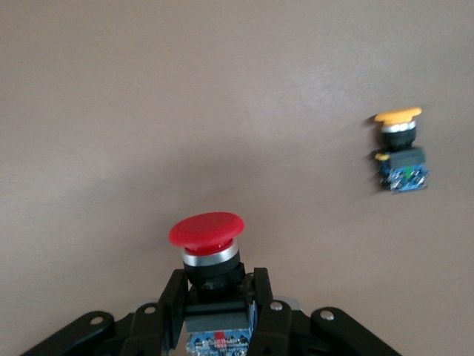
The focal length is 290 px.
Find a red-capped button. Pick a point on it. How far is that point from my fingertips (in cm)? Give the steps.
Where the fingertips would meet: at (219, 283), depth ≈ 16.4 cm
Red-capped button: at (206, 233), depth ≈ 13.6 cm
Ahead = object depth - fingertip depth = 13.6 - 16.4 = -2.8 cm
Right of the fingertips ≈ -0.5 cm
Down from the fingertips ≈ -3.4 cm
Distance = √(ahead² + right² + down²) = √((-2.8)² + (-0.5)² + (-3.4)²) = 4.4 cm
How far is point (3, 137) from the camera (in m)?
0.317
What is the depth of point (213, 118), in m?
0.298
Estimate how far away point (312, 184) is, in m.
0.303
